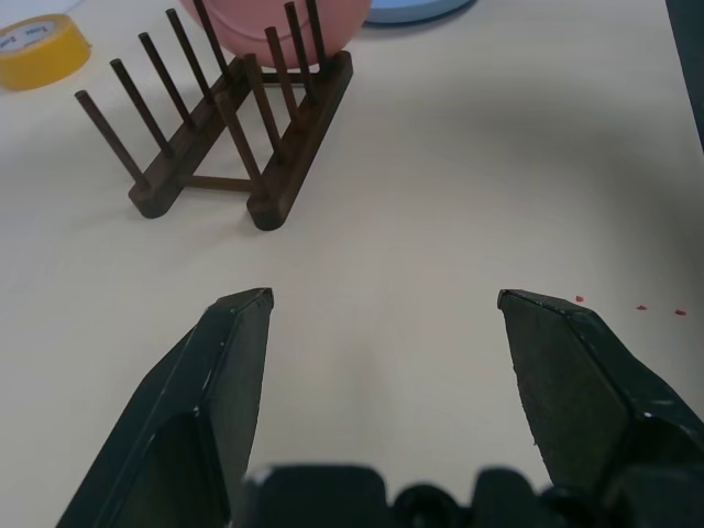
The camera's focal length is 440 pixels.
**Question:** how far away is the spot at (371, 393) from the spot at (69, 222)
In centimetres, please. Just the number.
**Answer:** 26.2

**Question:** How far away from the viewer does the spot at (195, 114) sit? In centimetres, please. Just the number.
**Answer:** 34.3

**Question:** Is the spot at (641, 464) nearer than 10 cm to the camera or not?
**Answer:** yes

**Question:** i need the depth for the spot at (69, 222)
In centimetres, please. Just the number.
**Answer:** 31.7

